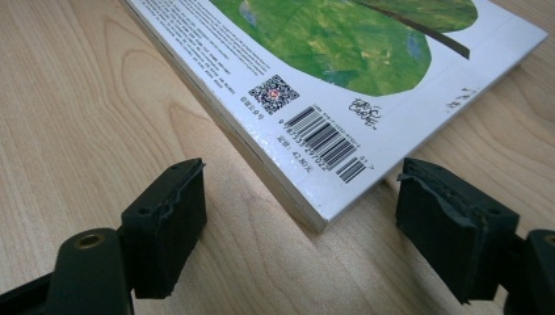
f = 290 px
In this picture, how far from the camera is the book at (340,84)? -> 4.6 inches
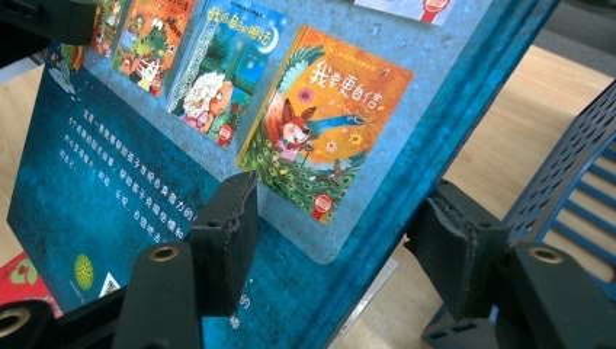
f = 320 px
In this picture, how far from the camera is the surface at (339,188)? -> 3.3 inches
